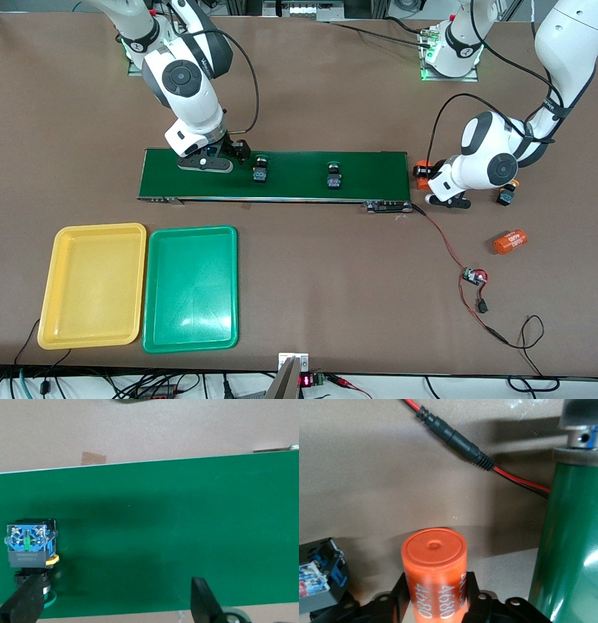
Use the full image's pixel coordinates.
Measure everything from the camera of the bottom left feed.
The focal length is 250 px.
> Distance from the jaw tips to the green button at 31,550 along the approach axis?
The green button at 31,550: 5 centimeters.
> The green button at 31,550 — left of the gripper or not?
yes
